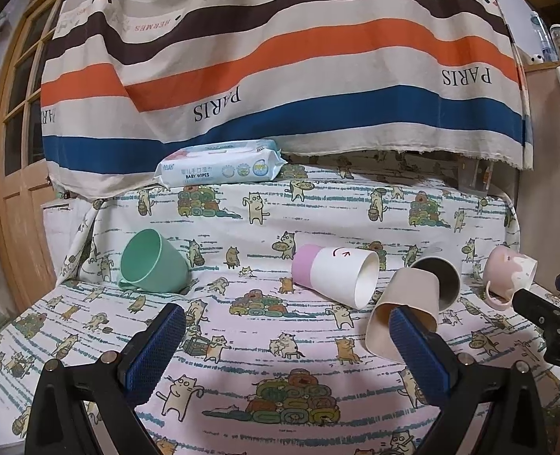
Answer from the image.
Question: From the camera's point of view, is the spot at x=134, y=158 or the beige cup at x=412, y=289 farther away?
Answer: the spot at x=134, y=158

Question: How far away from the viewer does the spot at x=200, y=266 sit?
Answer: 402mm

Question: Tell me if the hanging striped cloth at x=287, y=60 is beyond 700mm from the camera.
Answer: nope

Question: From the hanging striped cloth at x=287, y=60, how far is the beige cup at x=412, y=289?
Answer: 405mm

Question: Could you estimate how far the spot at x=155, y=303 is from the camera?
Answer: 304mm

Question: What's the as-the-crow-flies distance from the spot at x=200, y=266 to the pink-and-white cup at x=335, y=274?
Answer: 237mm

